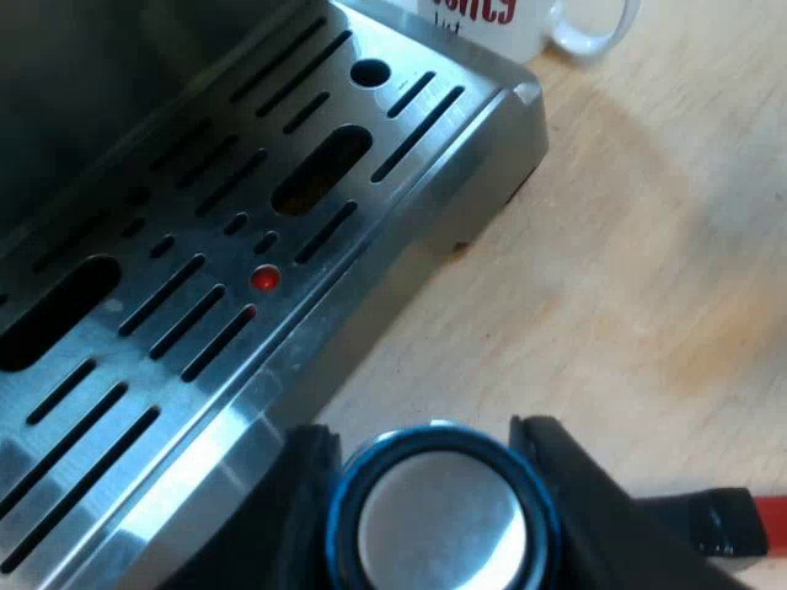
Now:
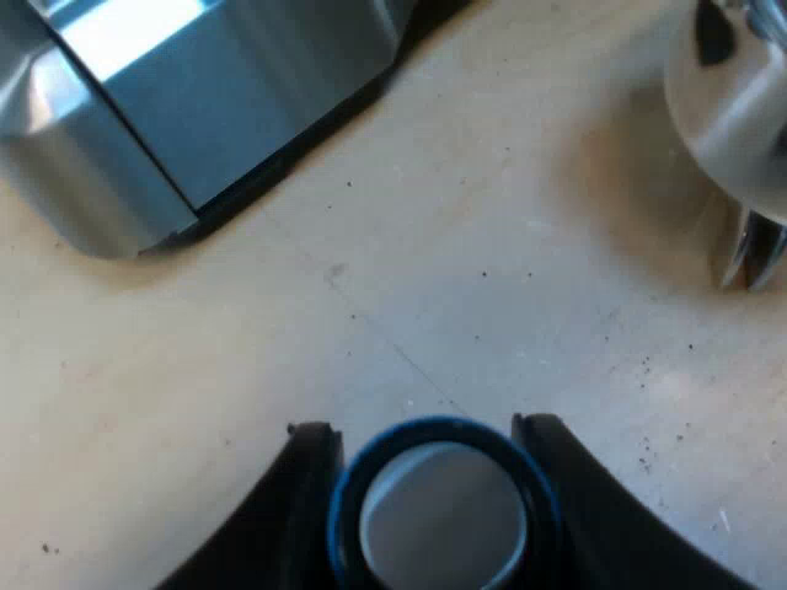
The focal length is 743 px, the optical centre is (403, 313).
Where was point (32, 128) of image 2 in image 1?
out of view
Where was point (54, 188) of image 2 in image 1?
out of view
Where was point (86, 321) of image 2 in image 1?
out of view
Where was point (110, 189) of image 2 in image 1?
out of view
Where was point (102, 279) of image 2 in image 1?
out of view
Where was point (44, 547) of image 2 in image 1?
out of view
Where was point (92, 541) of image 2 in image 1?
out of view
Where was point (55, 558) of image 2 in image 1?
out of view
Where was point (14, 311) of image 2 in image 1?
out of view
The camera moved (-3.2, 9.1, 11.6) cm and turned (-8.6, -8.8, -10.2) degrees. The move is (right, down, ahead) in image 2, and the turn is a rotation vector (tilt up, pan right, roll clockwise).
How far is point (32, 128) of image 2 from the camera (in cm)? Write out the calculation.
In image 1: out of view, so can't triangulate
Depth by eye ≈ 13.0 cm
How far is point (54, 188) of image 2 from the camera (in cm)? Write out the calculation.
In image 1: out of view, so can't triangulate
Depth by eye ≈ 14.0 cm
